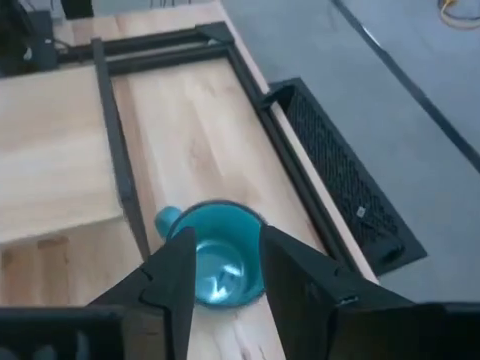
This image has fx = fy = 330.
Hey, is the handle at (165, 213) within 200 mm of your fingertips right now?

nope

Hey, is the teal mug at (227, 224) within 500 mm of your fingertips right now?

yep

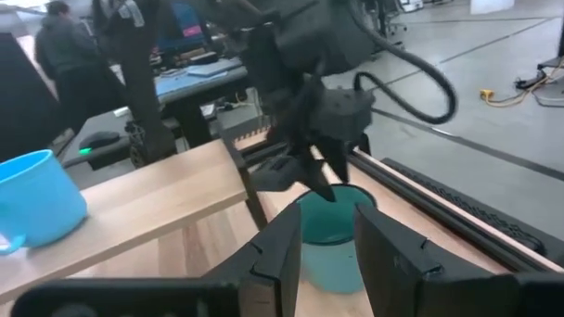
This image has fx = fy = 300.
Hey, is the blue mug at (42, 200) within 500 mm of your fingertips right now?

yep

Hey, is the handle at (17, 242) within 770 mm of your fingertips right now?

yep

